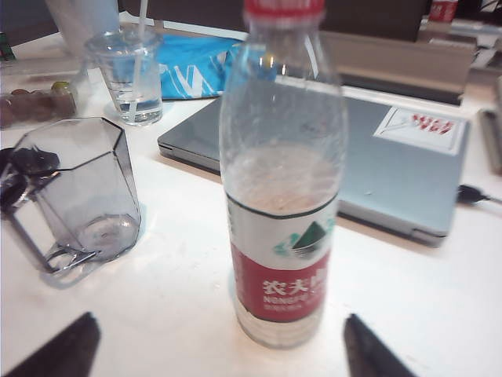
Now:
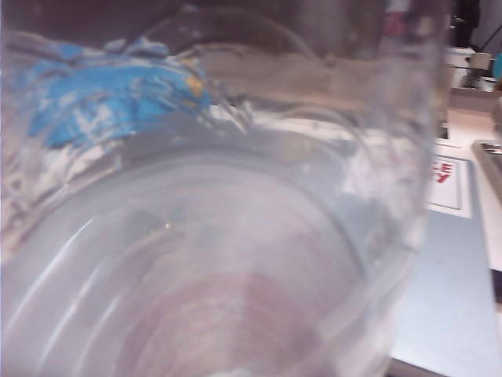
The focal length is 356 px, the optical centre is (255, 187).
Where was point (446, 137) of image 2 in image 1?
[459, 105]
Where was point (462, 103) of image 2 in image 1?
[480, 79]
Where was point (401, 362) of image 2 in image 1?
[393, 219]
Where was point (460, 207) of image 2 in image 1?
[451, 148]
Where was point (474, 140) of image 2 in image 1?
[479, 109]
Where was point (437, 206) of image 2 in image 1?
[435, 146]
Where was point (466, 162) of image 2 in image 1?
[465, 122]
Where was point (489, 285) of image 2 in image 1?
[454, 192]
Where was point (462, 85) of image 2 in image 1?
[487, 64]
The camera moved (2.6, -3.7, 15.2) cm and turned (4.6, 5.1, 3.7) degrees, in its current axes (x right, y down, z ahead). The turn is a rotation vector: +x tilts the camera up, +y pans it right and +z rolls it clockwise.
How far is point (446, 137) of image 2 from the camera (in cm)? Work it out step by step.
In image 1: (459, 105)
Lens distortion: small
With the camera's turn undone = (459, 105) rotated by (-4.6, -5.1, -3.7) degrees = (412, 126)
Parallax in x = 412 - 446 = -34 px
Pixels from centre = 412 - 255 = 157 px
Depth = (focal length × move right - pixels from centre × move ahead) / parallax = (356 × 2.6 - 157 × 15.2) / (-34) = (925.6 - 2386.4) / (-34) = -1460.8 / (-34) = 43.0 cm
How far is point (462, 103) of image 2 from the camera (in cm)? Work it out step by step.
In image 1: (480, 79)
Lens distortion: small
With the camera's turn undone = (480, 79) rotated by (-4.6, -5.1, -3.7) degrees = (428, 102)
Parallax in x = 428 - 462 = -34 px
Pixels from centre = 428 - 255 = 173 px
Depth = (focal length × move right - pixels from centre × move ahead) / parallax = (356 × 2.6 - 173 × 15.2) / (-34) = (925.6 - 2629.6) / (-34) = -1704 / (-34) = 50.1 cm
